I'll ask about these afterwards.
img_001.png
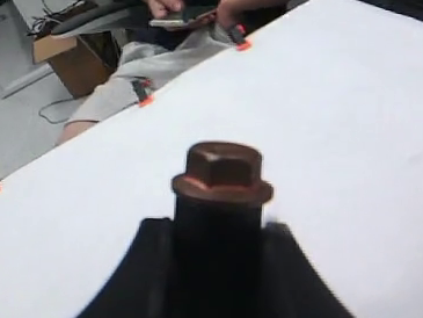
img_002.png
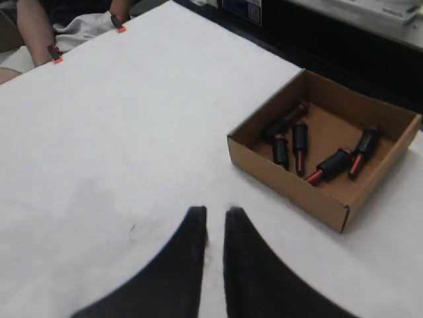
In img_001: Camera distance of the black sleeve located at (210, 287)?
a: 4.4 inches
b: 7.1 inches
a: 4.4 inches

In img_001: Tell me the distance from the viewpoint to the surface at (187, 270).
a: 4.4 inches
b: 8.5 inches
a: 4.4 inches

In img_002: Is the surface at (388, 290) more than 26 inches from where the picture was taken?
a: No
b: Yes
a: No

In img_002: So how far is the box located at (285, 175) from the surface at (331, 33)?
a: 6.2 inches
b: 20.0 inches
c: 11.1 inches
c: 11.1 inches

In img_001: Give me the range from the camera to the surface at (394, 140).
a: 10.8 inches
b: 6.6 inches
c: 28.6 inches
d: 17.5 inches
d: 17.5 inches

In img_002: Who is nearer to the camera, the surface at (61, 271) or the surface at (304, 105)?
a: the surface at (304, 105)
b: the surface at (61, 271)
b: the surface at (61, 271)

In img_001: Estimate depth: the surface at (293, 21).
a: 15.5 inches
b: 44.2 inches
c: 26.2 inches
c: 26.2 inches

